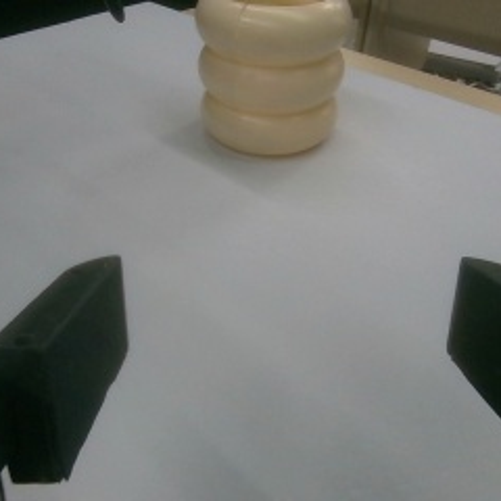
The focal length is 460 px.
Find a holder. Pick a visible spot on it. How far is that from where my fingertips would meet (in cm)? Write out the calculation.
Where the fingertips would meet: pixel (281, 277), depth ≈ 11.2 cm
Holder: pixel (272, 80), depth ≈ 28.5 cm
Forward = object depth − fingertip depth = 28.5 − 11.2 = 17.3 cm
Right of the fingertips ≈ 0.8 cm
Down from the fingertips ≈ -11.4 cm
Straight-line distance = √(forward² + right² + down²) = √(17.3² + 0.8² + (-11.4)²) = 20.7 cm
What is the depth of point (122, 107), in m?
0.382
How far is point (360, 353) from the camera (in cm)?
20.8
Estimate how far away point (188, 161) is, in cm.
32.2
